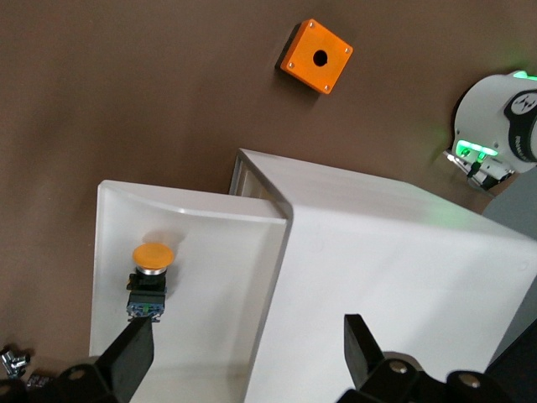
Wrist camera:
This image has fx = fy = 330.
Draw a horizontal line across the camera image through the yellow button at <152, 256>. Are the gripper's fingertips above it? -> No.
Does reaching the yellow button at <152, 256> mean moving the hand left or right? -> Left.
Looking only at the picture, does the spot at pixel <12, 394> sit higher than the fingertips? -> No.
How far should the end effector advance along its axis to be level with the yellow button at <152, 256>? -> 15.5 cm.
